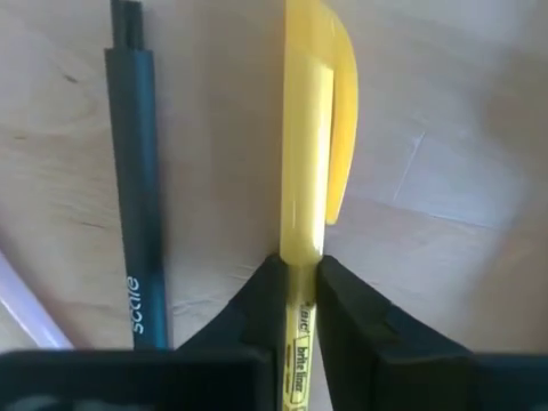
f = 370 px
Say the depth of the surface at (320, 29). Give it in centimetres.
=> 7.8 centimetres
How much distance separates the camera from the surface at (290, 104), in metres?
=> 0.082 metres
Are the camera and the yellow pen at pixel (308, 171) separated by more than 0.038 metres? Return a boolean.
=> True
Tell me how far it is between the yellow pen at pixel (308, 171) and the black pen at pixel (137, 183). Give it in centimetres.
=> 4.0 centimetres
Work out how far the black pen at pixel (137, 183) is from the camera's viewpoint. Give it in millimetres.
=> 86 millimetres
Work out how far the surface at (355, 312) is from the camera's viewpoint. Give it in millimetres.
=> 68 millimetres
